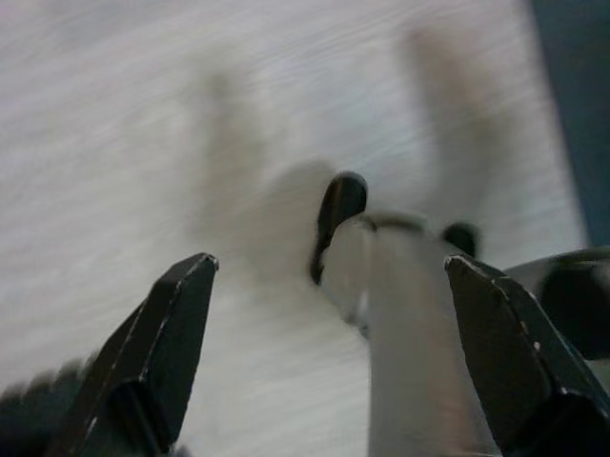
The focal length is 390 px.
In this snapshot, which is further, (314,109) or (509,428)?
(314,109)

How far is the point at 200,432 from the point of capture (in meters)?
0.712

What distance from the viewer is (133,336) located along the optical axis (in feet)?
0.238

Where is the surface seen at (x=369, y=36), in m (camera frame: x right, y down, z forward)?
(0.099, -0.303, 0.610)

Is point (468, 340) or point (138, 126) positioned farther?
point (138, 126)

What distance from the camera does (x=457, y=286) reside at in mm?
106

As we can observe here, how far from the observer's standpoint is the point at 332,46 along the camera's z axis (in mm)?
611

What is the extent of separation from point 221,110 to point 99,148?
209mm

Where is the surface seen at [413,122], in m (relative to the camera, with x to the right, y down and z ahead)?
(0.174, -0.173, 0.632)

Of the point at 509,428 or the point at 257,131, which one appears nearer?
the point at 509,428

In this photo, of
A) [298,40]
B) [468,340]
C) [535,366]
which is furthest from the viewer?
[298,40]

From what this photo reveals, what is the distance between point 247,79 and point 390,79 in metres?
0.229

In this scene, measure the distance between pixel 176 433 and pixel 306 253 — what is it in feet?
1.924

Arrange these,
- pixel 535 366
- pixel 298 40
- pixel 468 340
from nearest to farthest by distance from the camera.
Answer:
1. pixel 535 366
2. pixel 468 340
3. pixel 298 40

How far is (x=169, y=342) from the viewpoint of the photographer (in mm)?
76

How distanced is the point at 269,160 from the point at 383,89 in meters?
0.217

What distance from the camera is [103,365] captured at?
2.67 inches

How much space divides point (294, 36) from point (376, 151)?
0.735 ft

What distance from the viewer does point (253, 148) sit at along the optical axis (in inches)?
24.79

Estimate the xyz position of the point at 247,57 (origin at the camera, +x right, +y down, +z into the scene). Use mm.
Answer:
(-94, -269, 609)

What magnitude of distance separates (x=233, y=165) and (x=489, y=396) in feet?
1.933

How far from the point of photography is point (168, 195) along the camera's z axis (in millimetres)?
639

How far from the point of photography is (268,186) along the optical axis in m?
0.642
